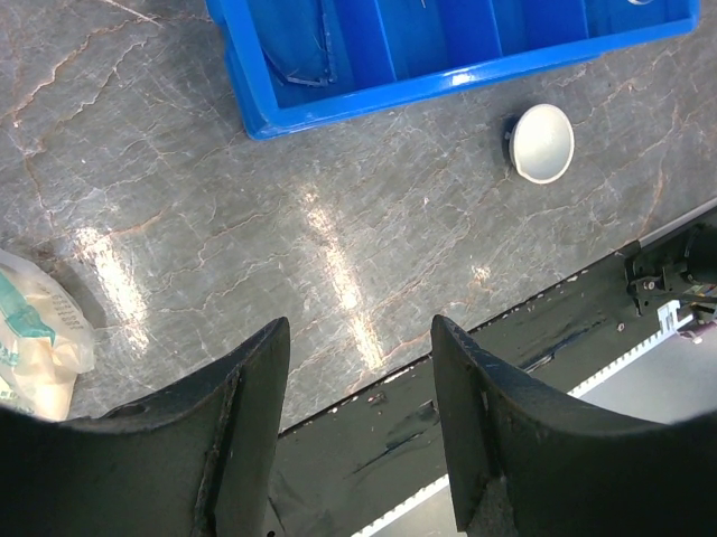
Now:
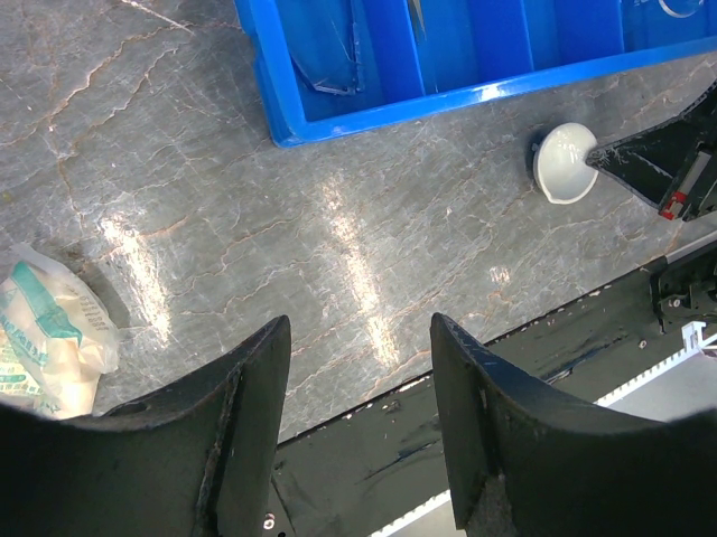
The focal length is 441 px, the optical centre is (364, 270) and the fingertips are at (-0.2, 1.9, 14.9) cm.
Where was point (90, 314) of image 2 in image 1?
[63, 313]
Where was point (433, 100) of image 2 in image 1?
[404, 85]
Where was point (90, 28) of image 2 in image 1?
[53, 21]
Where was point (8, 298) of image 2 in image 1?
out of view
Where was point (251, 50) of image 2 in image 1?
[221, 42]
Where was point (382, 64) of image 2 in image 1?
[354, 54]
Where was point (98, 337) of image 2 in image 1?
[72, 336]
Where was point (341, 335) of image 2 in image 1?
[323, 328]
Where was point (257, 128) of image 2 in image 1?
[230, 121]
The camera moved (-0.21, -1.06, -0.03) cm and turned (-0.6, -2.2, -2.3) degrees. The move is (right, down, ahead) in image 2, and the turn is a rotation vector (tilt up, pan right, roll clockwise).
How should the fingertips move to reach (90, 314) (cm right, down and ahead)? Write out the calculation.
Same point in image 1: (63, 313)
Lens distortion: small
Corrected for the turn = (63, 313) rotated by (0.6, 2.2, 2.3) degrees = (86, 296)
Parallax in y = 296 - 314 = -18 px
Pixels from centre = 296 - 270 = 26 px
Depth = (focal length * move down - pixels from centre * move ahead) / parallax = (441 * (-1.06) - 26 * (-0.03)) / (-18) = (-467.46 - (-0.78)) / (-18) = -466.68 / (-18) = 25.9 cm
Right of the camera ~ -16.3 cm
Down from the camera ~ 2.6 cm
From the fingertips = (right, down, depth) - fingertips = (-16.3, 2.6, 25.9) - (-0.2, 1.9, 14.9) = (-16.1, 0.7, 11.0) cm
Would the fingertips close on that exact spot? no
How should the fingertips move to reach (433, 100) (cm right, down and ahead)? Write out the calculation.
Same point in image 1: (404, 85)
Lens distortion: small
Corrected for the turn = (404, 85) rotated by (0.6, 2.2, 2.3) degrees = (429, 81)
Parallax in y = 81 - 100 = -19 px
Pixels from centre = 81 - 270 = -189 px
Depth = (focal length * move down - pixels from centre * move ahead) / parallax = (441 * (-1.06) - (-189) * (-0.03)) / (-19) = (-467.46 - 5.67) / (-19) = -473.13 / (-19) = 24.9 cm
Right of the camera = (x - centre x) * depth / focal length = (433 - 364) * 24.9 / 441 = 3.9 cm
Down from the camera = (y - centre y) * depth / focal length = (100 - 270) * 24.9 / 441 = -9.6 cm
From the fingertips = (right, down, depth) - fingertips = (3.9, -9.6, 24.9) - (-0.2, 1.9, 14.9) = (4.1, -11.5, 10.0) cm
Would the fingertips close on that exact spot? no
